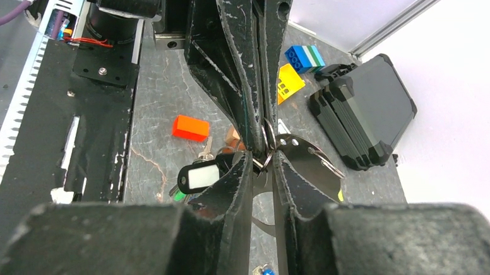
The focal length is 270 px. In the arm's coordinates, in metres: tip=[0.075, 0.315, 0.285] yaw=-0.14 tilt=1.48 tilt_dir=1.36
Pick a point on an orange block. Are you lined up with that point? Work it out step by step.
Orange block: at (189, 128)
Where the gripper would land if lowered vertically: (138, 234)
Error right in the image ≈ 0.033 m
Error up in the image ≈ 0.153 m
Image right, in the arm's axes = (cos(yaw), sin(yaw)) = (cos(-0.14), sin(-0.14)) = (0.990, -0.140)
Image up, in the arm's axes = (-sin(yaw), cos(yaw)) = (0.140, 0.990)
Move = error right × image right + error up × image up = 0.033 × (0.990, -0.140) + 0.153 × (0.140, 0.990) = (0.054, 0.147) m
Target = tip + move = (0.075, 0.315) + (0.054, 0.147) = (0.129, 0.462) m
Length of the move = √(0.054² + 0.147²) = 0.157 m
Lined up (within 0.02 m)? 0.157 ≥ 0.02, so no
